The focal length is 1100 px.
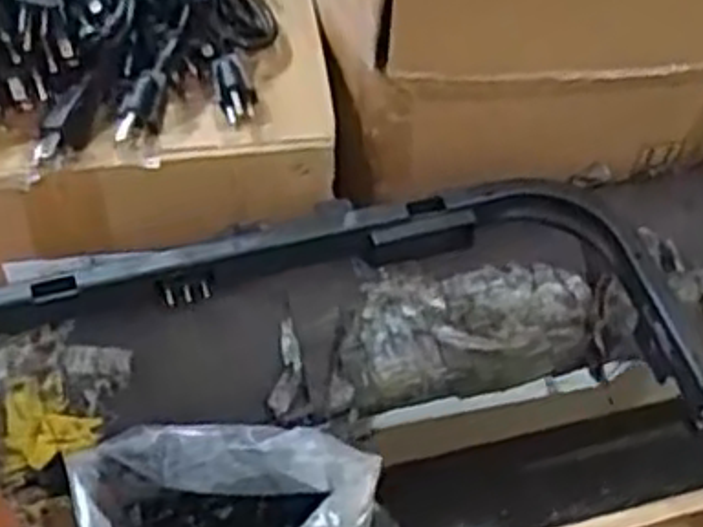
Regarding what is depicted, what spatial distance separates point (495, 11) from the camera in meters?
0.665

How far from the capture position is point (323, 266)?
0.715 meters

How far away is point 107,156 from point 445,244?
0.730 feet

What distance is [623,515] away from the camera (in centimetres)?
62.8

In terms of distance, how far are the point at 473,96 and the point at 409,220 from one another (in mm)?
93

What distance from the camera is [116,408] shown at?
0.696 m

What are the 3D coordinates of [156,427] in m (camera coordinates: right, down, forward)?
(-0.122, 0.103, 0.697)

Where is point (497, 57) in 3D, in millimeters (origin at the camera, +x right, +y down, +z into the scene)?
(92, -130, 693)

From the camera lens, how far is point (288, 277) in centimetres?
71.1

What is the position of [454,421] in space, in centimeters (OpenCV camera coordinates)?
(10.6, 16.1, 111.5)

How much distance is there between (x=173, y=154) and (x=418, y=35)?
16.9cm

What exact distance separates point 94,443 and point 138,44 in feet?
0.846

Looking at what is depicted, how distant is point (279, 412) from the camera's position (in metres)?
0.712

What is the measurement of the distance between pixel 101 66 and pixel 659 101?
0.370 metres

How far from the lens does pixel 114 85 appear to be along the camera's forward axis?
0.718 m

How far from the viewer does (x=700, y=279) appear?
73.3cm

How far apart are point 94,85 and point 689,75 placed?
1.269ft

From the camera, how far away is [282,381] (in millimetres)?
710
